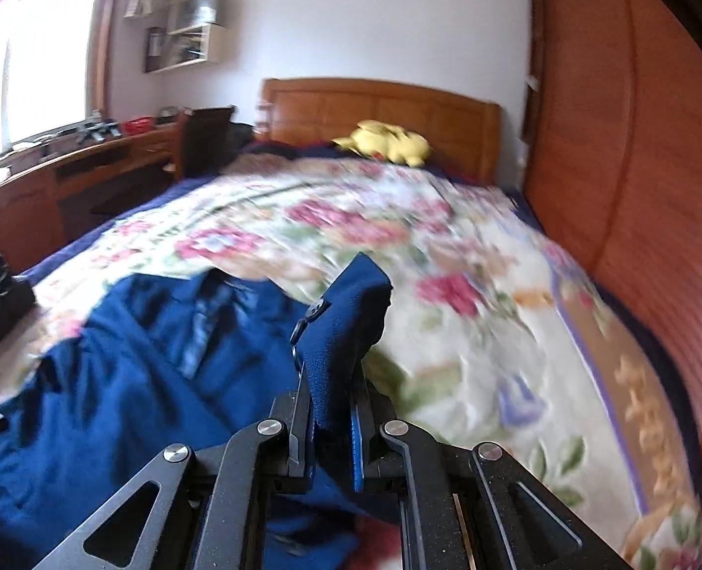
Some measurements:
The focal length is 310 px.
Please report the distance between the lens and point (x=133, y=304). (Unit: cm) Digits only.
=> 38
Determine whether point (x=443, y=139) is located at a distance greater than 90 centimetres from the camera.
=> Yes.
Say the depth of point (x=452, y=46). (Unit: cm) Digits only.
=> 130
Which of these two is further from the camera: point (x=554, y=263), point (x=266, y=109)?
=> point (x=266, y=109)
